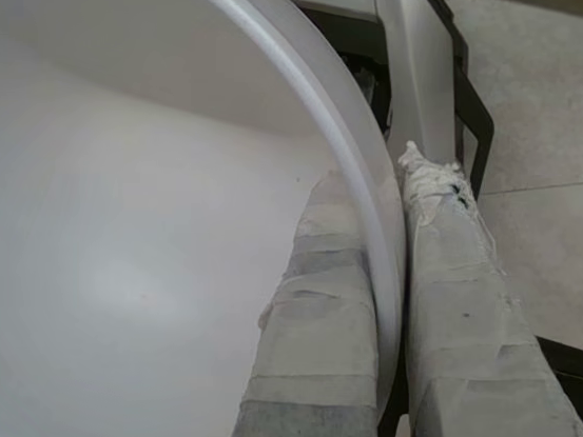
Prompt: Which is closer to the camera if you compare the point at column 554, row 249 and the point at column 466, row 83? Answer in JSON.
Response: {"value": "point at column 466, row 83"}

Prompt: For this photo, is the point at column 399, row 15 or the point at column 516, row 169 closer to the camera? Answer in JSON.
Response: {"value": "point at column 399, row 15"}

Prompt: I'd like the distance from the camera to the point at column 571, row 38. Use cm. Answer in JSON.
Response: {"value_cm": 104.4}

Prompt: How far does the camera sit from the point at column 462, row 84, in cm? Answer in JSON.
Response: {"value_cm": 91.1}

Prompt: Estimate how far from the lens the point at column 505, row 48 is. Use cm. Answer in JSON.
Response: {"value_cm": 108.1}

Prompt: For the log: distance between the point at column 554, row 249 and the point at column 466, row 83, in cm? Answer in JSON.
Response: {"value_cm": 41.5}

